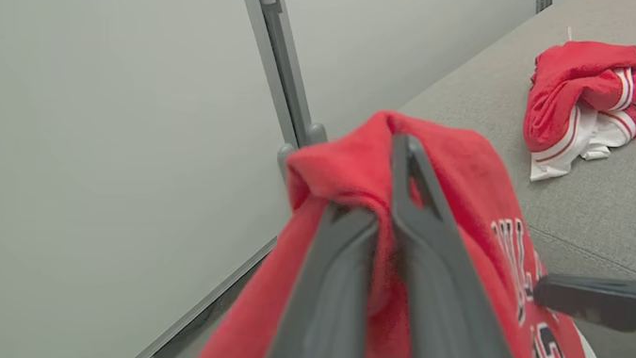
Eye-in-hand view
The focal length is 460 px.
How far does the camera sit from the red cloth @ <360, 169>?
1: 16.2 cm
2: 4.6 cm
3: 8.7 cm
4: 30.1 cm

3: 8.7 cm

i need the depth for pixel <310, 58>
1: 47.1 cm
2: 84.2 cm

2: 84.2 cm

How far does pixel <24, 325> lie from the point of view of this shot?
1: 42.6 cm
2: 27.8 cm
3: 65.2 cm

3: 65.2 cm

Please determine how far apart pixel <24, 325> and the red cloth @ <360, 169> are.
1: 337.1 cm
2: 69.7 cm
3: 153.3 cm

2: 69.7 cm

